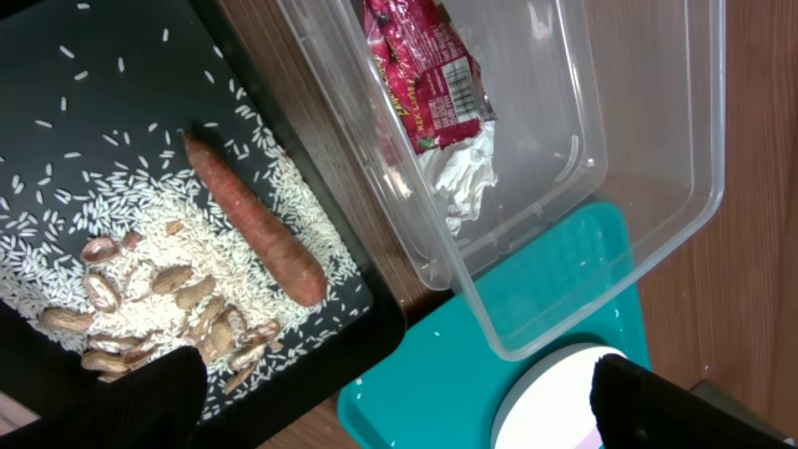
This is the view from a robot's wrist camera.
**Question:** Could you estimate how far the carrot at [287, 257] is from the camera?
**Answer:** About 24.4 centimetres

**Question:** How far left/right must the TCP travel to sit in line with the teal tray at [422, 403]?
**Answer:** Right 2.0 centimetres

**Question:** The black tray at [40, 366] sideways from the fingers: how far?
**Answer:** Left 20.2 centimetres

**Question:** Looking at this frame, should the TCP go left to align with the carrot at [287, 257]?
**Answer:** Yes

**Question:** How far in front of the end effector tip, along its axis, is the black tray at [40, 366]?
**Answer:** About 9.7 centimetres

**Question:** Vertically, in the gripper's view, how far is the teal tray at [422, 403] from the jaws' center line?
**Answer:** Down 23.3 centimetres

**Question:** Would a 30 centimetres advance of the TCP along its approach vector fall short of the teal tray at [422, 403]?
**Answer:** No

